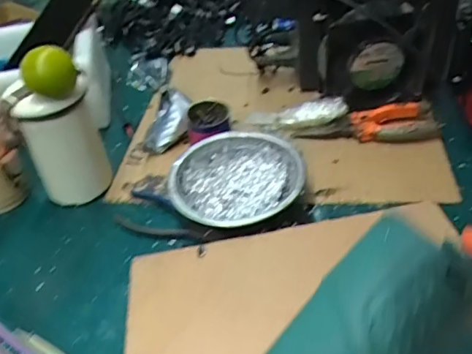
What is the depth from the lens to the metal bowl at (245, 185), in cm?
45.4
